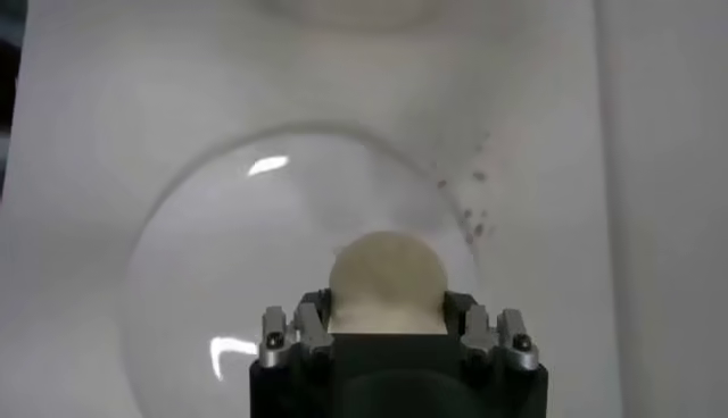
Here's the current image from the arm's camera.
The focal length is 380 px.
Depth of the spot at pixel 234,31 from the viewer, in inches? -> 13.5 in.
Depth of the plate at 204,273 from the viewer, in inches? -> 12.3 in.
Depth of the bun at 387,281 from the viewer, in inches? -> 8.9 in.
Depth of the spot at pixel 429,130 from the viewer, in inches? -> 14.1 in.
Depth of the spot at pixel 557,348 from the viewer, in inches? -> 14.1 in.
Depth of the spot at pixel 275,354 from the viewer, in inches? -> 5.6 in.
